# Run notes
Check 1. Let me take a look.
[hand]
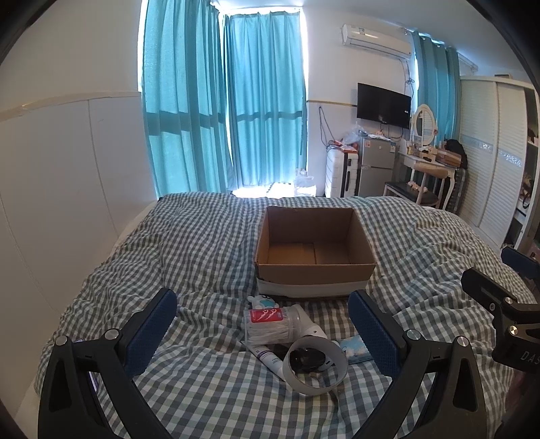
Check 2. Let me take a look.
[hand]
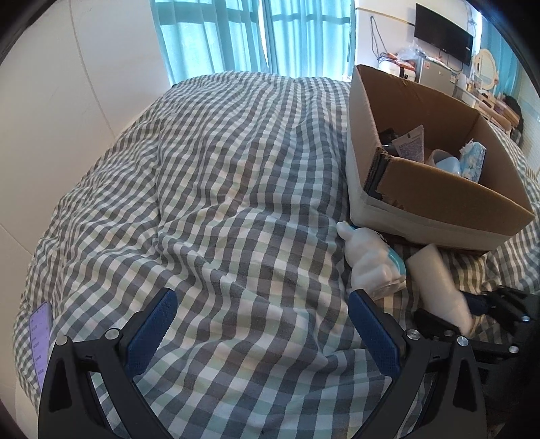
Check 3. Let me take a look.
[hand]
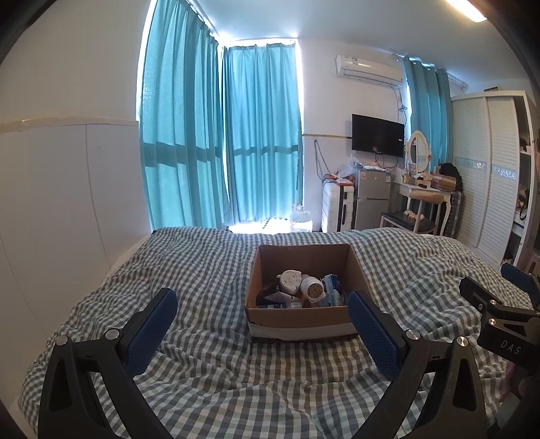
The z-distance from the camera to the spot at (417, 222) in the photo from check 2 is 13.3 centimeters.
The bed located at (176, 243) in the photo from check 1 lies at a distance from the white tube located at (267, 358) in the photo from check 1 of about 40.1 centimeters.
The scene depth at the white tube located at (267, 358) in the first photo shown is 26.4 centimeters.
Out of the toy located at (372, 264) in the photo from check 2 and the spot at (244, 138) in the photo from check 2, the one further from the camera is the spot at (244, 138) in the photo from check 2.
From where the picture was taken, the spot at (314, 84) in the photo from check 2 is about 38.4 centimeters away.
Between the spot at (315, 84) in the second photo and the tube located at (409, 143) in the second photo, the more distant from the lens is the spot at (315, 84) in the second photo.
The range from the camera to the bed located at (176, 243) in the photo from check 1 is 54.3 centimeters.
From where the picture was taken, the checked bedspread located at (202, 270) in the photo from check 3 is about 55.8 centimeters away.
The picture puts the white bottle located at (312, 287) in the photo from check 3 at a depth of 38.5 centimeters.
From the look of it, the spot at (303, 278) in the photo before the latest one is 15.1 centimeters from the camera.
